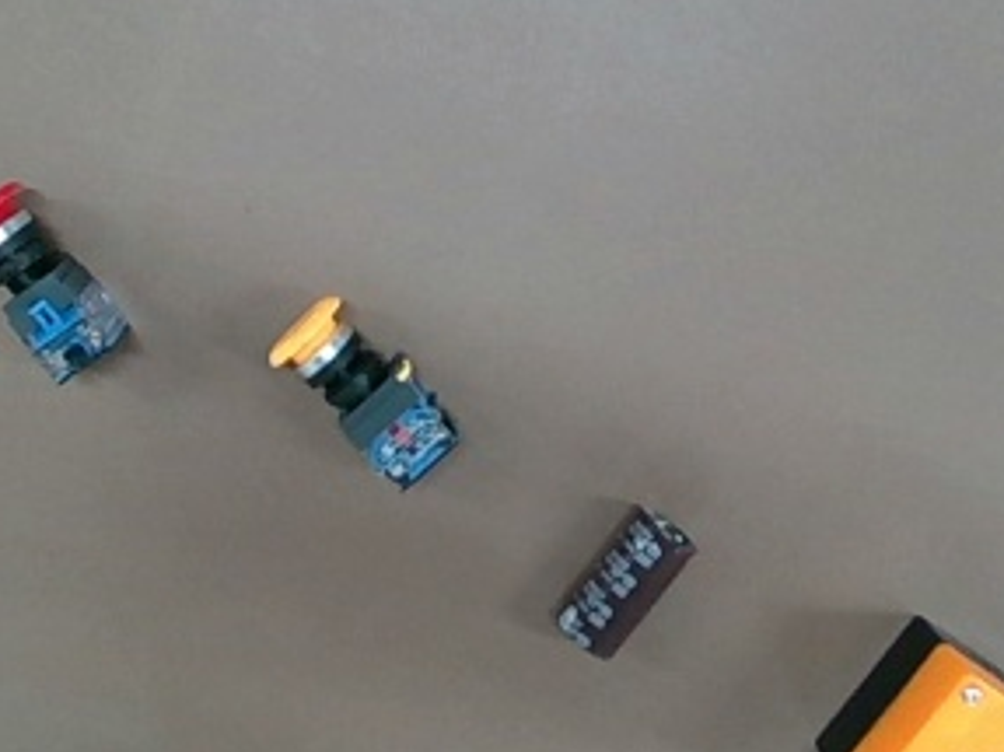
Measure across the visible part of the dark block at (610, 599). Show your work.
Real size ≈ 6.4 cm
Edge pixels: (578, 642), (669, 522)
Size in pixels = √((669 − 578)² + (642 − 522)²) = 151 px
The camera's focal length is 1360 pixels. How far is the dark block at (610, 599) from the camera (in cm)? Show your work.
Depth = focal length × real size ÷ size in pixels = 1360 × 6.4 ÷ 151 = 57.6 cm
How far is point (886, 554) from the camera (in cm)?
58.8
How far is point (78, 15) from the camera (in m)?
0.55
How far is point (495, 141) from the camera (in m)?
0.56
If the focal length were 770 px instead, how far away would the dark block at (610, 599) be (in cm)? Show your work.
Depth = focal length × real size ÷ size in pixels = 770 × 6.4 ÷ 151 = 32.6 cm
